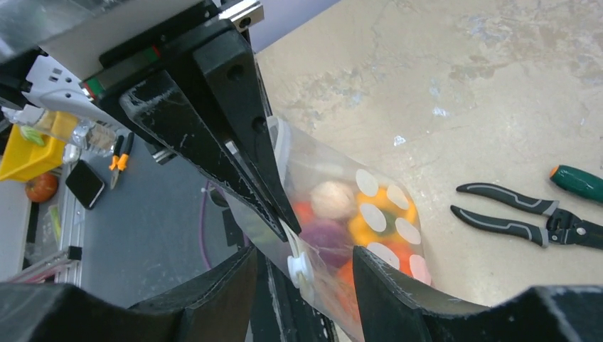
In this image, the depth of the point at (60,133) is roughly six hundred sixty-seven millimetres.
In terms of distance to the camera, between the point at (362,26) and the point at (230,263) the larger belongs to the point at (362,26).
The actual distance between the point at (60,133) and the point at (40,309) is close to eight hundred twenty-two millimetres.
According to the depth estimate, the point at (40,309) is thirty-one millimetres from the camera.
